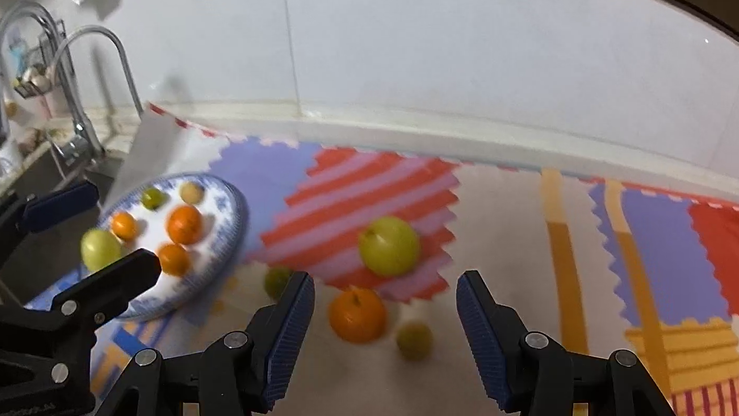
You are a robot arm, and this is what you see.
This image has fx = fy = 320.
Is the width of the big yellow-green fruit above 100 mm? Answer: no
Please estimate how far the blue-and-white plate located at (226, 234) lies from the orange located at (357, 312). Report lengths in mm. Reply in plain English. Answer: roughly 165 mm
